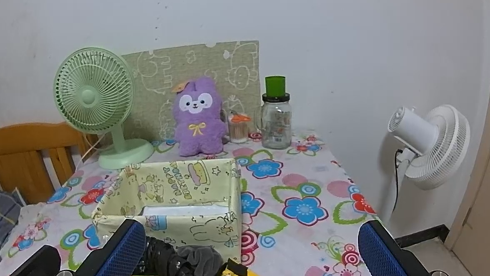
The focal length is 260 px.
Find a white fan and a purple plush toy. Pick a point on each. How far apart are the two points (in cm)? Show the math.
White fan: at (435, 140), depth ≈ 63.7 cm
Purple plush toy: at (201, 129), depth ≈ 64.9 cm
Gap in the image plane ≈ 68.9 cm
Depth gap = 64.9 - 63.7 = 1.2 cm
Distance = √(gap in the image plane² + depth gap²) = √(68.9² + 1.2²) = 68.9 cm
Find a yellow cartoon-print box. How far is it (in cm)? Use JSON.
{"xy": [185, 202], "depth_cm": 43.9}
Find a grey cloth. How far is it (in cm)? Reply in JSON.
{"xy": [206, 261], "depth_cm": 27.9}
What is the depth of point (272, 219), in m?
0.421
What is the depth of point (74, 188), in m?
0.524
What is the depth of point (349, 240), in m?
0.359
